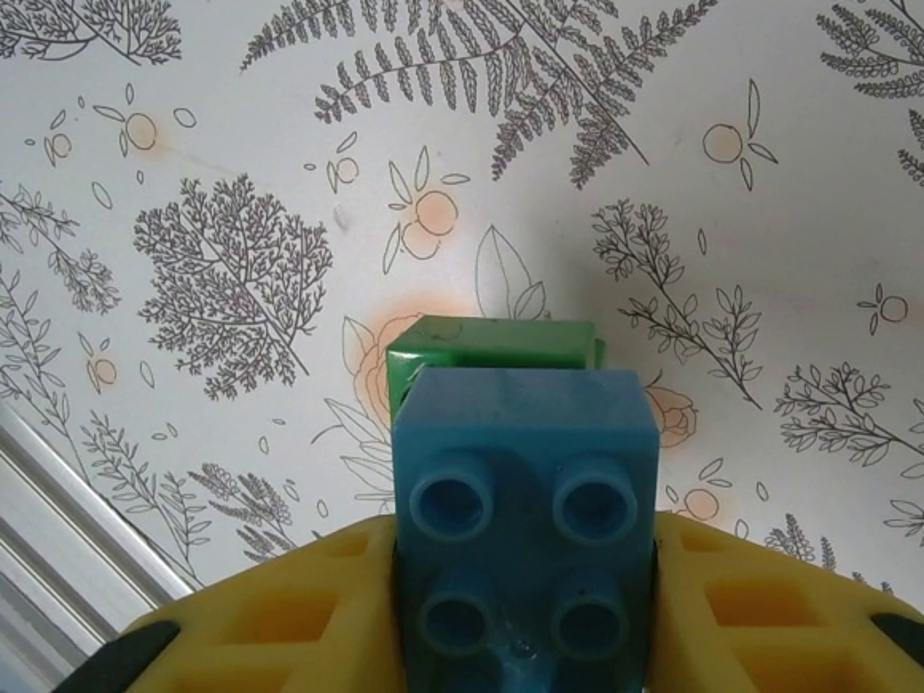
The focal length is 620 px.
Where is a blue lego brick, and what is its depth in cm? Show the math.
Pixel: (526, 469)
Endpoints: (397, 530), (652, 530)
Size in the image = 652 - 397 = 255 px
Physical size: about 3.1 cm
Distance from the camera = focal length * physical size / size in the image = 620 * 3.1 / 255 = 7.5 cm
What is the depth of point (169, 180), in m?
0.162
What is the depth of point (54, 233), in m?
0.173
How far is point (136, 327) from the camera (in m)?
0.176
